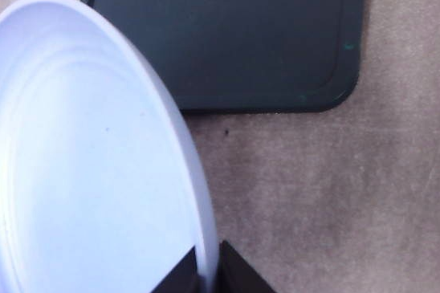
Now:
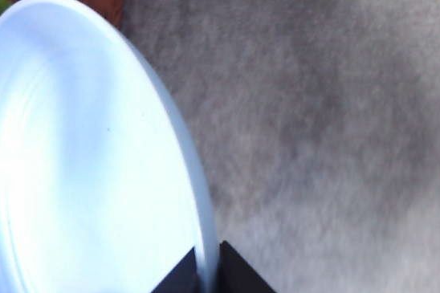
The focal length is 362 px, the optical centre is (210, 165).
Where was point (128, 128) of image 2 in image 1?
[47, 238]
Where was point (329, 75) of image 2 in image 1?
hidden
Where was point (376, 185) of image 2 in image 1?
hidden
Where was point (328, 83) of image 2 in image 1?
hidden
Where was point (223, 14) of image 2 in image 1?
hidden
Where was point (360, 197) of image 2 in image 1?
hidden
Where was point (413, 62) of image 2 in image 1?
[245, 190]
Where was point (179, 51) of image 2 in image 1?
hidden
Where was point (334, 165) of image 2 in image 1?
hidden
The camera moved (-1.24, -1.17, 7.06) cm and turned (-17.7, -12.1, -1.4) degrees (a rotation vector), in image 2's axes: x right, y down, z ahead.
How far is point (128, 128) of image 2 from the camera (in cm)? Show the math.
Match in image 1: (47, 238)
Lens distortion: small
Corrected for the turn = (47, 238) rotated by (17.7, 12.1, 1.4) degrees = (134, 121)
Shift in y = 121 - 128 = -7 px, too small to triangulate
Estimated depth ≈ 14.6 cm
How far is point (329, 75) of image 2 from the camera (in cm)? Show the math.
Match in image 1: hidden, so can't triangulate
Estimated depth ≈ 17.9 cm
